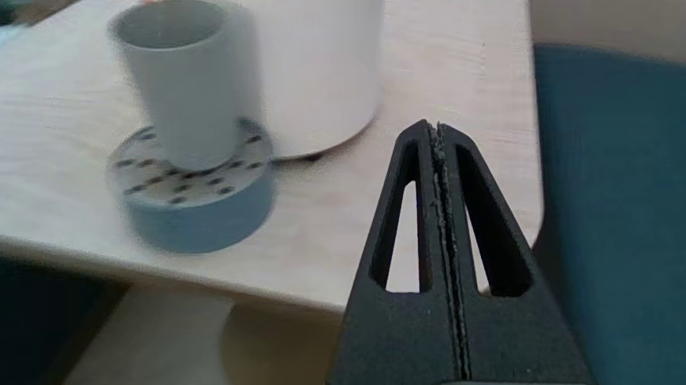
Question: So how far away from us is the spot at [202, 34] in this picture?
Answer: 0.382 metres

Question: How far back from the lens is the spot at [180, 315]?
Answer: 1.230 metres

Question: How far is the spot at [177, 345] from where the picture was taken?
Answer: 1.175 metres

Question: distance camera the spot at [348, 180]
Answer: 0.466 metres

Question: Distance of the spot at [574, 70] relative to the spot at [177, 345]?
Answer: 1.157 metres

Question: Would the spot at [620, 161] be farther from the viewpoint than the spot at [208, 346]? (yes/no)
Answer: no

Question: how far away is the spot at [574, 70] from the camera in this shot
Answer: 1.242 metres

